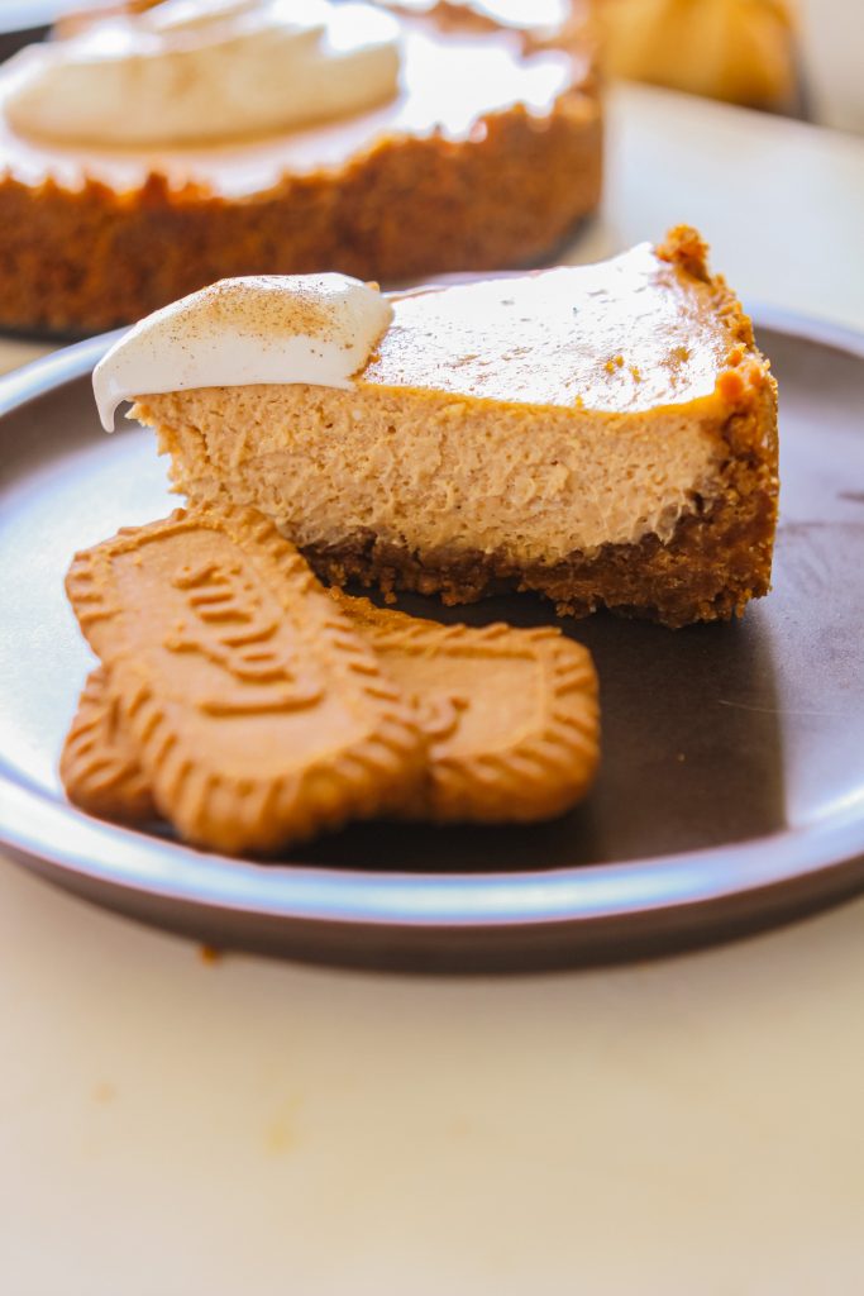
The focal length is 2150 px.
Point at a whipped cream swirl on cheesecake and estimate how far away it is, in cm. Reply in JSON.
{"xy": [247, 337], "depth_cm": 34.0}
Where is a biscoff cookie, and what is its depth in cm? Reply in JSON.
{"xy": [242, 682], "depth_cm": 29.4}
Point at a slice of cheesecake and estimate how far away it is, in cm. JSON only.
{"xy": [485, 429], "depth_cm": 33.6}
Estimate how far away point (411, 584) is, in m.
0.358
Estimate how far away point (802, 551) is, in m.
0.358
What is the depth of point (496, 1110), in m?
0.274
